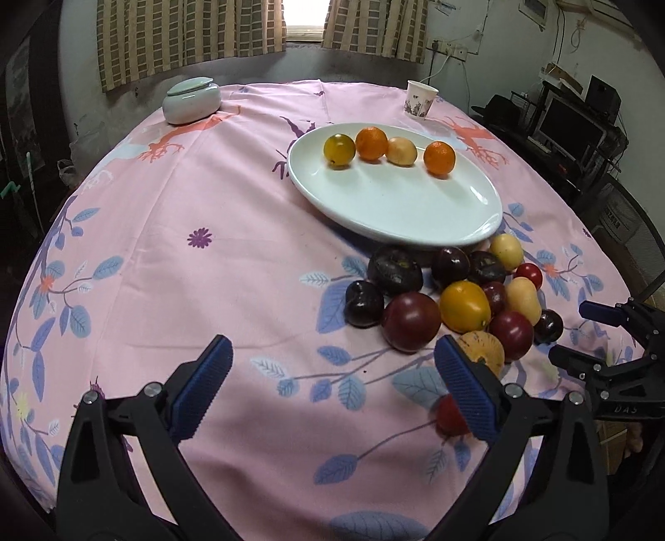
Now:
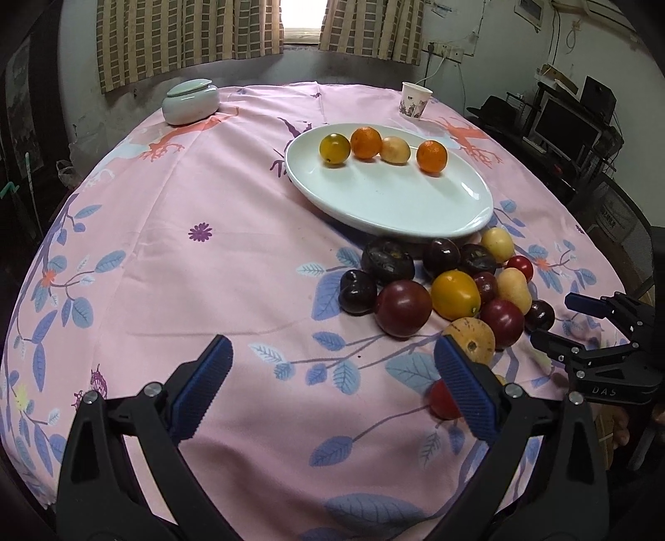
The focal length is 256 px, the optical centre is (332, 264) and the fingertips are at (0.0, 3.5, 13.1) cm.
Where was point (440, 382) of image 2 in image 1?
[448, 397]
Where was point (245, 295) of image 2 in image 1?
[245, 306]
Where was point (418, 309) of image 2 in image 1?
[427, 323]
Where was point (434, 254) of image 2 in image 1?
[443, 264]
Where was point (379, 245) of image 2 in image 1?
[386, 254]
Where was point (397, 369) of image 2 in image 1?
[404, 384]
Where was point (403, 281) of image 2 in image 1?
[412, 293]
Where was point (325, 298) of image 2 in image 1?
[330, 310]
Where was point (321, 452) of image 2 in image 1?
[325, 470]
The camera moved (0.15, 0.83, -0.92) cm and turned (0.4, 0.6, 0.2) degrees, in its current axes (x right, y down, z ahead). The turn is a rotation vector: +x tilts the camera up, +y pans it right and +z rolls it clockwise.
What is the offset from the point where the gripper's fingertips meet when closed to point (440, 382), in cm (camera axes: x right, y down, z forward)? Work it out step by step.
In image 1: (448, 397)
Lens distortion: too large to triangulate
Depth by eye ≈ 13.4 cm
Right of the camera ≈ 6.6 cm
Down from the camera ≈ 7.2 cm
Offset = (right, down, depth) - fingertips = (6.6, 7.2, 13.4) - (0.0, 3.5, 13.1) = (6.6, 3.7, 0.3) cm
Between the fingers? no
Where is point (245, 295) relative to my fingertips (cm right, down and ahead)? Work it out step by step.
In image 1: (245, 306)
Lens distortion: small
Without the rotation = (245, 306) rotated by (-0.4, -0.6, -0.2) degrees = (242, 308)
Disparity in y = 308 - 295 = 13 px
Pixels from centre = 308 - 264 = 44 px
Depth = (focal length · move down - pixels from centre · move ahead) / disparity = (256 · 0.83 - 44 · (-0.92)) / 13 = (212.48 - (-40.48)) / 13 = 252.96 / 13 = 19.5 cm
Right of the camera ≈ -6.9 cm
Down from the camera ≈ 2.5 cm
Offset = (right, down, depth) - fingertips = (-6.9, 2.5, 19.5) - (0.0, 3.5, 13.1) = (-6.9, -1.0, 6.4) cm
Between the fingers? no
